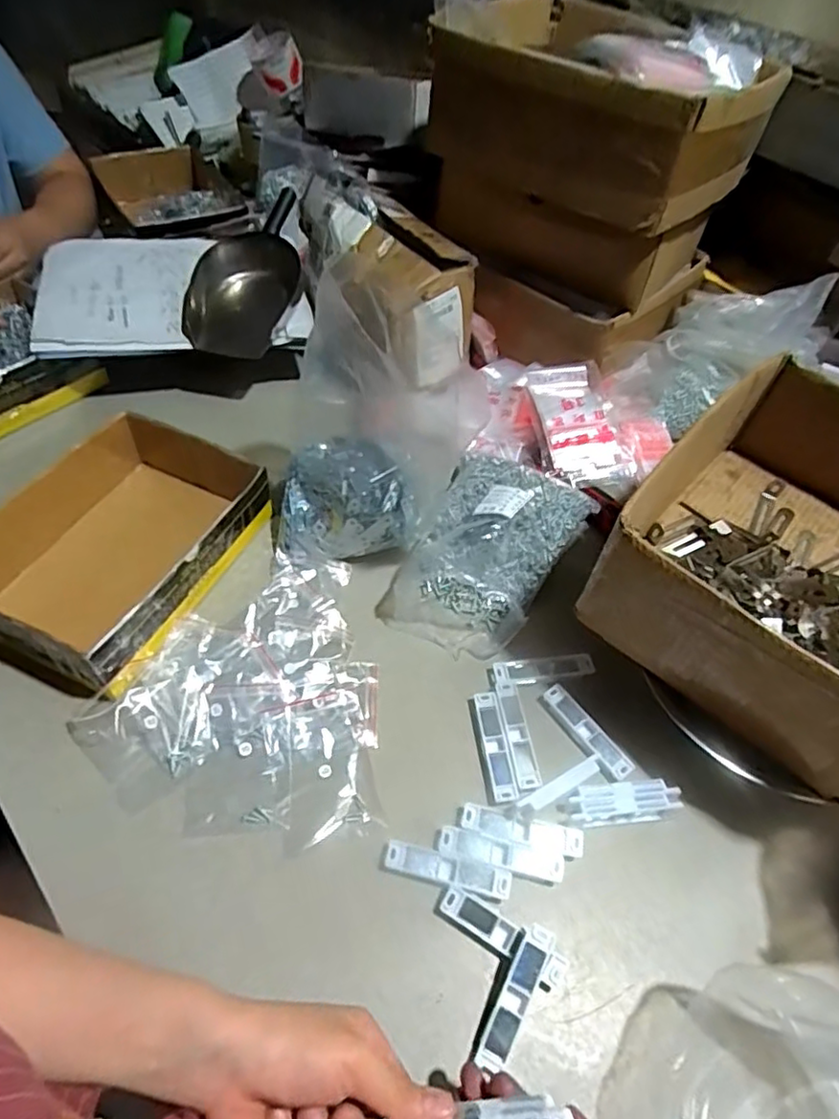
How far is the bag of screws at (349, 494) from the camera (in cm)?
65.6
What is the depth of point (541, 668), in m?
0.583
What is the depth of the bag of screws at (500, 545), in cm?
63.6
